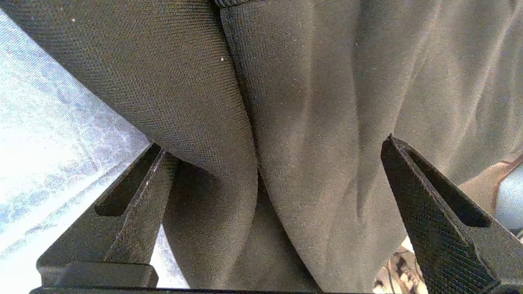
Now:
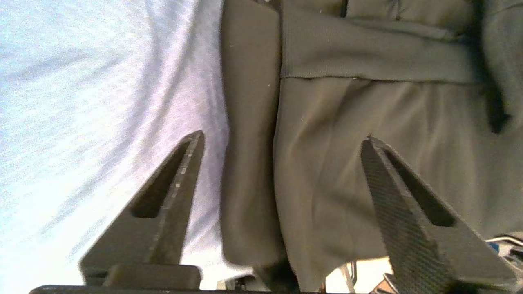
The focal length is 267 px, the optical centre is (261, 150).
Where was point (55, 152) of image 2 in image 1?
out of view
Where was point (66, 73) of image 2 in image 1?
out of view
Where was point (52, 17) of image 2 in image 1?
out of view
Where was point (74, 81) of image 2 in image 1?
out of view
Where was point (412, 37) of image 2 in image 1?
out of view
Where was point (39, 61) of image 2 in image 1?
out of view
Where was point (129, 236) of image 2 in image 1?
on the gripper
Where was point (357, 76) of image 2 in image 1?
out of view
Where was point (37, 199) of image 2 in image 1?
out of view
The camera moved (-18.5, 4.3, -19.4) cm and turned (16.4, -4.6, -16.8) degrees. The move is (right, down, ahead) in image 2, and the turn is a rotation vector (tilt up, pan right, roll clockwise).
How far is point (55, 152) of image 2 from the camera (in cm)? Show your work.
Same point in image 1: out of view, so can't triangulate
Depth by eye ≈ 20.8 cm
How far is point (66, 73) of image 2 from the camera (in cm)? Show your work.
Same point in image 1: out of view, so can't triangulate
Depth by eye ≈ 20.8 cm
